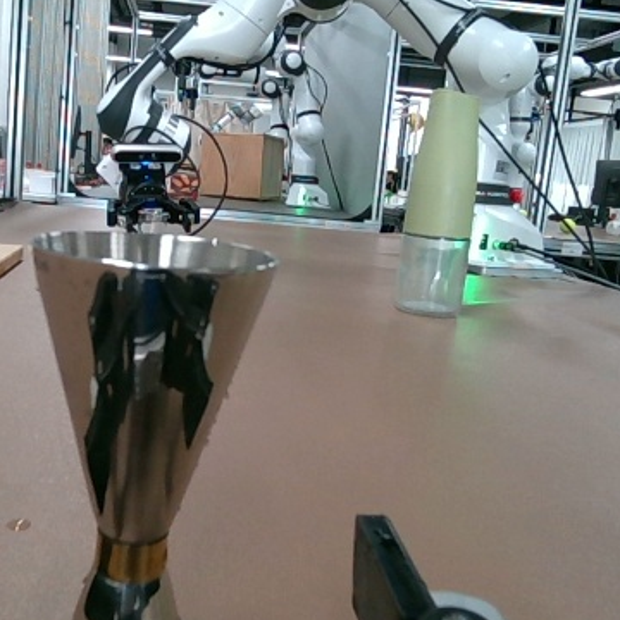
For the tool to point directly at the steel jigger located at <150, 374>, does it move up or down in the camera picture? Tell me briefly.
Up in the wrist-cam view.

